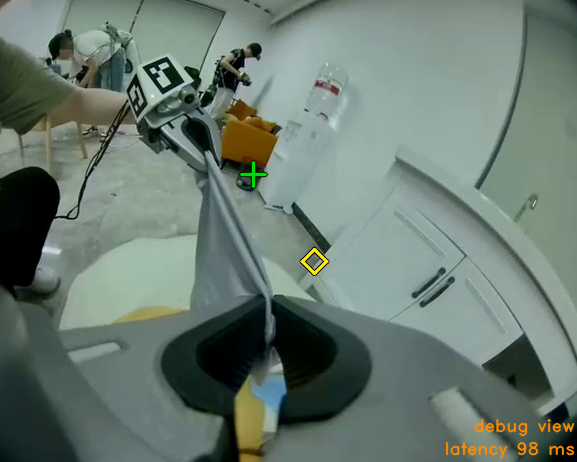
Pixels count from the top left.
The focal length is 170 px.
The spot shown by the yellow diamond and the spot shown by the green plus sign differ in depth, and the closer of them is the spot shown by the yellow diamond.
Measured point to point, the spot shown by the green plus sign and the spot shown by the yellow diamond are 43.2 in apart.
